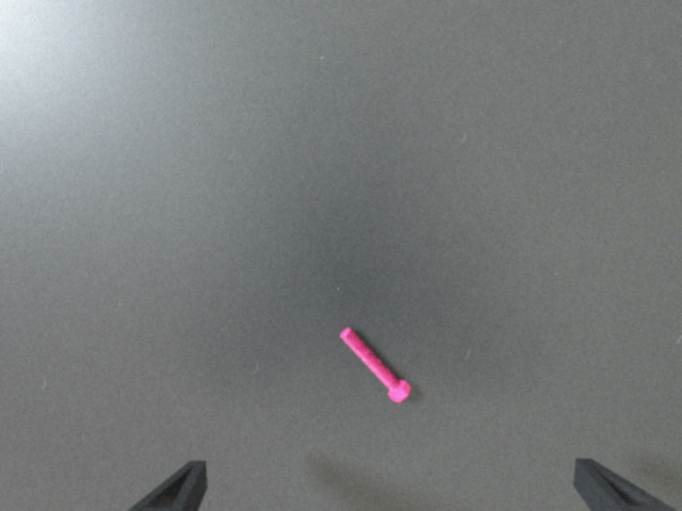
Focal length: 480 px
Input: What's the distance between the gripper's fingertips and the box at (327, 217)? Roughly is fine. Reply in plain English.
Output: My estimate: 0.06 meters.
Input: Quick check: fingertips to the bolt, along the approach axis, how far? Roughly is fine. Reply in plain English.
Output: Close to 0.02 meters.
Input: how should the end effector move to reach the surface at (71, 32), relative to itself
Roughly is fine. Reply in plain English.
Output: About 0.07 meters to the left, 0.09 meters up and 0.02 meters forward.
Input: how much left or right till im lined up with the surface at (588, 369)
Roughly is fine. Reply in plain English.
Output: It comes to 0.05 meters to the right.
Input: My camera shows the bolt; should I move up or down in this frame to point straight at it? Reply in plain English.
Output: Up, as the camera sees it.
Input: to reach the surface at (279, 81) do the jaws go right?
Output: No
Input: Tell me the along-axis distance from the gripper's tips to the surface at (279, 81). Roughly is fine. Reply in plain English.
Output: 0.02 meters forward.
Input: How far to go forward till I'm level with the surface at (588, 369)? Roughly is fine. Reply in plain English.
Output: I'd say 0.02 meters.
